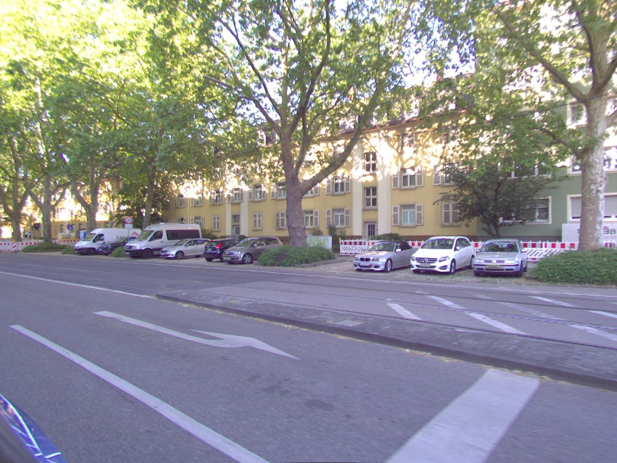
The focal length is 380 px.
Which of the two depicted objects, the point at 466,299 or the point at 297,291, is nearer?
the point at 466,299

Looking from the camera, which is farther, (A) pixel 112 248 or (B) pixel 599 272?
(A) pixel 112 248

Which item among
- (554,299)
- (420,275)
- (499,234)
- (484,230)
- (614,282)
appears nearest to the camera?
(554,299)

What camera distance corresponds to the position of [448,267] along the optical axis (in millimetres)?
15445

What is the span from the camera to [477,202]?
21712 mm

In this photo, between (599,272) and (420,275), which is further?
(420,275)

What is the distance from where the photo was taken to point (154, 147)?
2666cm

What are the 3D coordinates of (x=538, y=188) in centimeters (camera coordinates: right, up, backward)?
(1274, 231, -2071)

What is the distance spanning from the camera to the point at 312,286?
37.8 feet

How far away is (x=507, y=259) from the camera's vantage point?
13.9 metres

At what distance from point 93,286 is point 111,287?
76 cm

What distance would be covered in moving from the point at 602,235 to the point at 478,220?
12.9m

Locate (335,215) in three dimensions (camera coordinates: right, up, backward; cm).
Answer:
(245, 142, -3483)

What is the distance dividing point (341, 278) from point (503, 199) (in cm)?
1269

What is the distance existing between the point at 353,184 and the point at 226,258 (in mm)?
14817

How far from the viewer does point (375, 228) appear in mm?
32186

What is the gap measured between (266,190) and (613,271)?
32022 millimetres

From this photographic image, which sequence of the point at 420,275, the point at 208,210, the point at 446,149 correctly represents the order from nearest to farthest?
the point at 420,275
the point at 446,149
the point at 208,210

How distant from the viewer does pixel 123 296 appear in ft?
32.6

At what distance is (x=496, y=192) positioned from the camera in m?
24.1

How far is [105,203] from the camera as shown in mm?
60646

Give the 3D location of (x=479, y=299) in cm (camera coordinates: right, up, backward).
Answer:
(398, -152, -874)

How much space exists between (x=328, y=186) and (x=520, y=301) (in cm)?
2740
